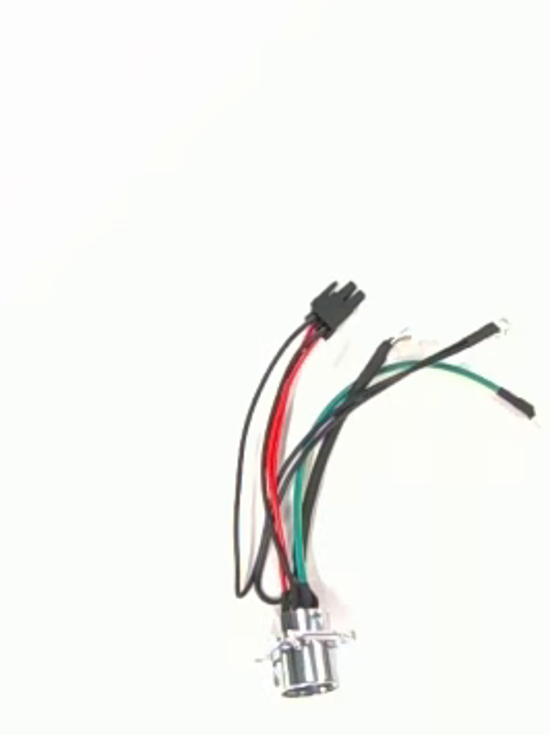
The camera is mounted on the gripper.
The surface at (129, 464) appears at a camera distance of 345 millimeters.
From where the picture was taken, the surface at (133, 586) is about 332 millimeters away.
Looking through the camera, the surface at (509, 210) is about 372 millimeters away.
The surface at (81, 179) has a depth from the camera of 377 millimeters.
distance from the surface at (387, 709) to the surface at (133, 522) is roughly 130 millimeters
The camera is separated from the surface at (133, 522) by 339 millimeters.
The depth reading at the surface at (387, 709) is 319 millimeters.
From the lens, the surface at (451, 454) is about 345 millimeters away.
